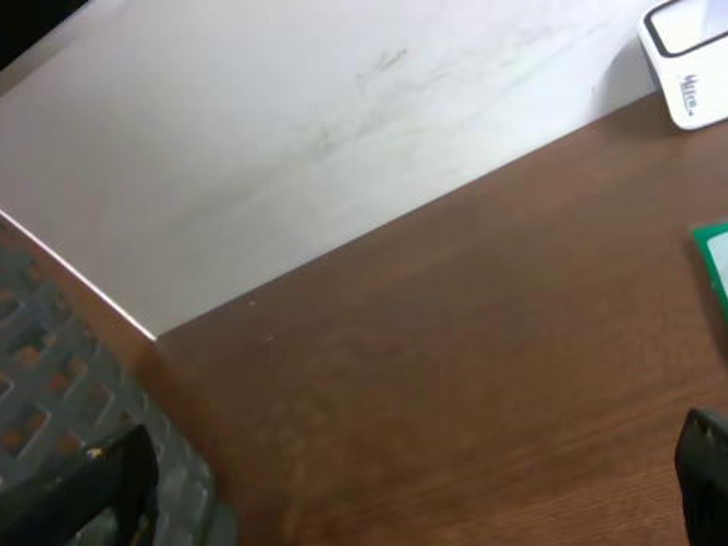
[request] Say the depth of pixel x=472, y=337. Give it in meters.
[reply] 0.373 m.
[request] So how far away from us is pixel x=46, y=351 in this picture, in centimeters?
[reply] 29.0 cm.
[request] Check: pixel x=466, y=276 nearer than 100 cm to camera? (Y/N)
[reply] Y.
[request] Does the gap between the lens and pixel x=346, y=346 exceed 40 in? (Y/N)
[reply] N.
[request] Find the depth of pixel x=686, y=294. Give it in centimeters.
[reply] 29.0 cm.
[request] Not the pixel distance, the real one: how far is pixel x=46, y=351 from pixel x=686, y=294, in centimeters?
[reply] 38.0 cm.
